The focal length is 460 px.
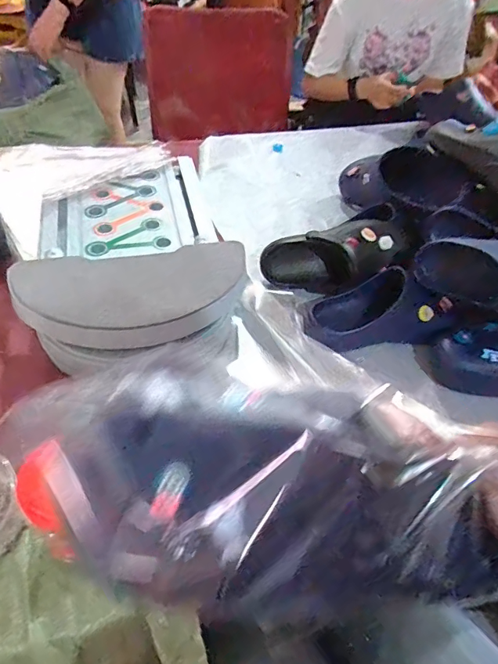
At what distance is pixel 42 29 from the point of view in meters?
1.25

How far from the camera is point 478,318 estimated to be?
66.3cm

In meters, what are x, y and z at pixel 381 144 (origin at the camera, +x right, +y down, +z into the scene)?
(0.315, -0.445, 1.081)

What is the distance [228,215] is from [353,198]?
0.26 metres

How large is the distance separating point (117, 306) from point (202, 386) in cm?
15.7

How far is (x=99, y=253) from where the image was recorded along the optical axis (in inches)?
28.37

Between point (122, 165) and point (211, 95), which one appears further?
point (211, 95)

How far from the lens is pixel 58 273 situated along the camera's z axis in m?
0.64

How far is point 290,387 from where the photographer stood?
65.0cm

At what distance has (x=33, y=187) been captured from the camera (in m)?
0.81

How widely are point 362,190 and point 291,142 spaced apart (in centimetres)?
27.3

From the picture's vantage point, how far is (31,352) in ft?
2.19

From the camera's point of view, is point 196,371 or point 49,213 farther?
point 49,213

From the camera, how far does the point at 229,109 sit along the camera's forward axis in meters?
1.38

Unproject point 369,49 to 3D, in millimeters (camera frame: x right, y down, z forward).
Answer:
(303, -706, 1138)

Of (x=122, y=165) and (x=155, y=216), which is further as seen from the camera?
(x=122, y=165)

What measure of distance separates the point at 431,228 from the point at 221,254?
1.154ft

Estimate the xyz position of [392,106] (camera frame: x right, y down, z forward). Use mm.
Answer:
(349, -547, 1106)

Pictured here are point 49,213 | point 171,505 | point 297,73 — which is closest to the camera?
point 171,505

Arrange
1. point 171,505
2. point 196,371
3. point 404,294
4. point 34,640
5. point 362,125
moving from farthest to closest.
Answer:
point 362,125, point 404,294, point 196,371, point 34,640, point 171,505

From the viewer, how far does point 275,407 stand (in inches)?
24.89

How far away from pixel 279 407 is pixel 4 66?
1.22m

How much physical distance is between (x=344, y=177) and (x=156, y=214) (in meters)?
0.39
